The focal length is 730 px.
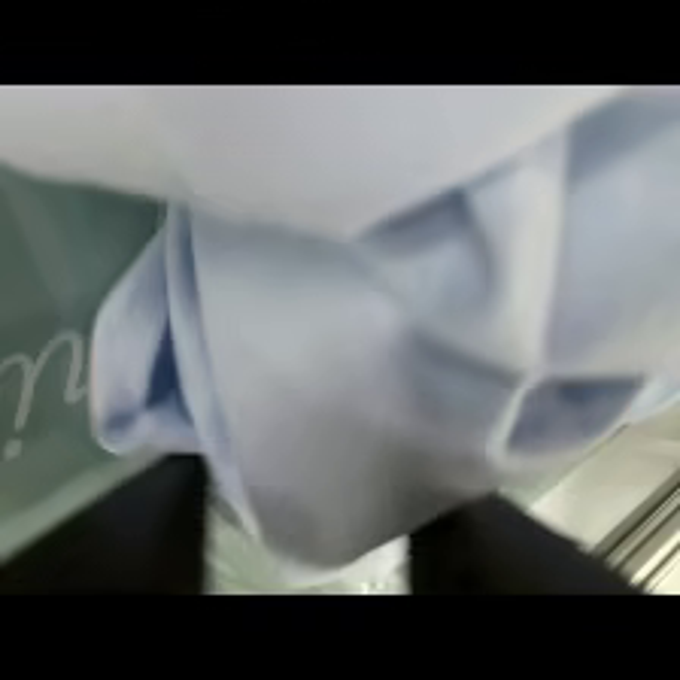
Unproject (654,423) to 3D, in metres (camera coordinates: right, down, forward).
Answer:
(0.147, 0.031, 0.317)

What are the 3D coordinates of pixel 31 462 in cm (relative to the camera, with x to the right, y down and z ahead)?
(-5.9, 2.3, 15.2)

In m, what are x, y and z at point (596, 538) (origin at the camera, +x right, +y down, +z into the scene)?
(0.119, 0.079, 0.309)

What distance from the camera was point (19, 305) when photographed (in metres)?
0.142

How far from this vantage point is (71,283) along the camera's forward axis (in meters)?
0.147

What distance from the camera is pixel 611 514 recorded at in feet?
1.028

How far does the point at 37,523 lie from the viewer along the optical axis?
15.6cm

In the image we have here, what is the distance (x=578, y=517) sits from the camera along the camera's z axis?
0.296 meters

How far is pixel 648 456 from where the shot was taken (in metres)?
0.321

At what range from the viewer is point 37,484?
0.154m

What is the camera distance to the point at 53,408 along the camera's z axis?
0.499 feet

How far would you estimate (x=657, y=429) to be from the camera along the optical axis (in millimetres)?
320
